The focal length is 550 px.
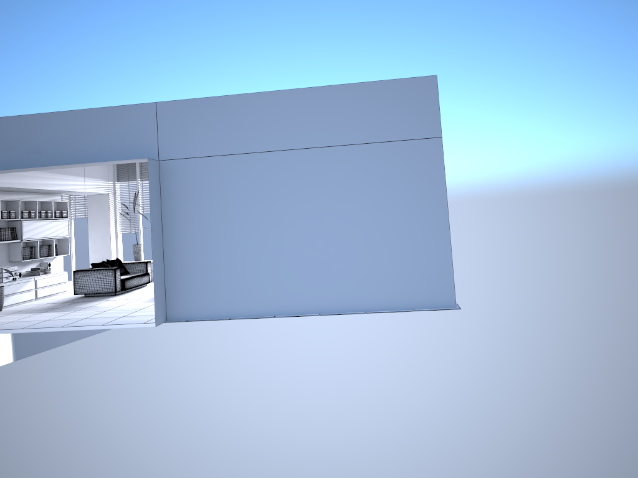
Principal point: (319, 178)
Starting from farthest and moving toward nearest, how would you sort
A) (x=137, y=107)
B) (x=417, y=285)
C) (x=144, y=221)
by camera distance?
(x=144, y=221), (x=137, y=107), (x=417, y=285)

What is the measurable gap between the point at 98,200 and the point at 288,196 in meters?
8.44

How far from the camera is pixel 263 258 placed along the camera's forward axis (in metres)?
7.42

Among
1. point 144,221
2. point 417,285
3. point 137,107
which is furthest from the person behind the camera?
point 144,221

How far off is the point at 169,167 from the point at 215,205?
34.0 inches

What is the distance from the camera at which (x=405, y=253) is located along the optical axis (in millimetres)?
7192

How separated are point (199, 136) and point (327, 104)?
6.01 ft

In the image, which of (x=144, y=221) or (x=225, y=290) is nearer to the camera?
(x=225, y=290)

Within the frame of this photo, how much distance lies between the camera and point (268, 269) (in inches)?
292

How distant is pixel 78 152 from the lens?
25.8 feet

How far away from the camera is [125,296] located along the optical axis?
1055 cm

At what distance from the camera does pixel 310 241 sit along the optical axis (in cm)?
736

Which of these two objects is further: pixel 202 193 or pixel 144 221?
pixel 144 221

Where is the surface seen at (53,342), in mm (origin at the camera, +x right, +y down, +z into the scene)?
(-9306, 5750, 19231)

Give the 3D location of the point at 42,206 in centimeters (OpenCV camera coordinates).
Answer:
(-614, 63, 1219)

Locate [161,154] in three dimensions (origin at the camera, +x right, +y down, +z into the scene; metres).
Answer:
(-2.20, -0.33, 7.69)

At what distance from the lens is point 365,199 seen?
7296 mm

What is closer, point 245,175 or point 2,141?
point 245,175

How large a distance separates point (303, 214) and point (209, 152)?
1.57 metres

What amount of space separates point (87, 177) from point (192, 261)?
6794 mm

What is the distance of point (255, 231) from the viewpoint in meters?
7.46

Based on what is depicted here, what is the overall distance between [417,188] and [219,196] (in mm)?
2688

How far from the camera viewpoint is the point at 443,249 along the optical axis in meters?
7.13
